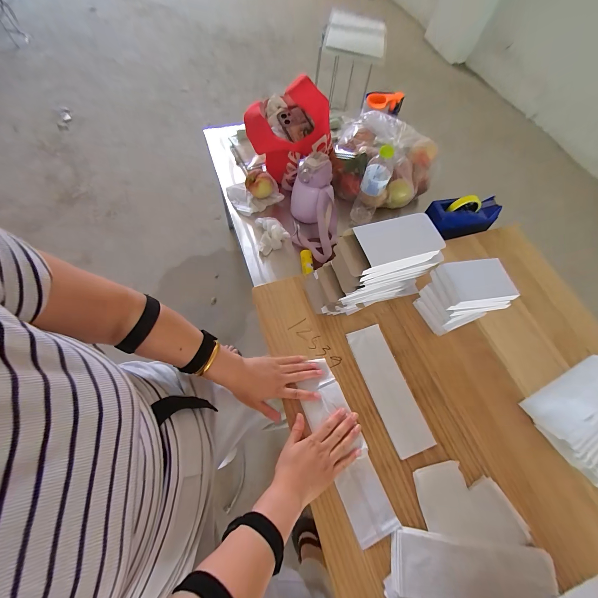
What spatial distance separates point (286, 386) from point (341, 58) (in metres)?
1.78

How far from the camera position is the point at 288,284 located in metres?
0.63

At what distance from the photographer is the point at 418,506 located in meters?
0.46

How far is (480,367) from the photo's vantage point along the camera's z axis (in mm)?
570

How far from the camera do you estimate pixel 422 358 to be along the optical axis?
1.937ft

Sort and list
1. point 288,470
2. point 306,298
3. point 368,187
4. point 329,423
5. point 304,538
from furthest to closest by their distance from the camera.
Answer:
1. point 304,538
2. point 368,187
3. point 306,298
4. point 329,423
5. point 288,470

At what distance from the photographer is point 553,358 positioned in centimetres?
64.7

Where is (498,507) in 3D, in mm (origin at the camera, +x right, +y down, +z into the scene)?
(342, 357, 466)

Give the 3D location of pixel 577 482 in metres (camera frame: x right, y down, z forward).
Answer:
(0.500, 0.330, 0.489)

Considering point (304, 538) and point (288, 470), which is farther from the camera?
point (304, 538)

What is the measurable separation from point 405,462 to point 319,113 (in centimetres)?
84.3

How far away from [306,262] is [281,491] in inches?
19.22

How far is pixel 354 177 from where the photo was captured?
824 mm

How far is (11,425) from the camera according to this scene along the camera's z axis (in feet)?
0.53

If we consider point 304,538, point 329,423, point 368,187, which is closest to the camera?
point 329,423

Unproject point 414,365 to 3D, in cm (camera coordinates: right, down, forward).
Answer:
(24.8, 14.2, 58.3)

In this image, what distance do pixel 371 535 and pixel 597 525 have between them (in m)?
0.39

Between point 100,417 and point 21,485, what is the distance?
0.05 meters

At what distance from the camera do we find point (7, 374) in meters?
0.16

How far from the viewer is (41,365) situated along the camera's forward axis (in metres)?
0.18

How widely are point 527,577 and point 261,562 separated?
0.43 m

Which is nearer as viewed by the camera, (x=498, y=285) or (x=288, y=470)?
(x=288, y=470)

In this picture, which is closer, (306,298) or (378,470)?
(378,470)
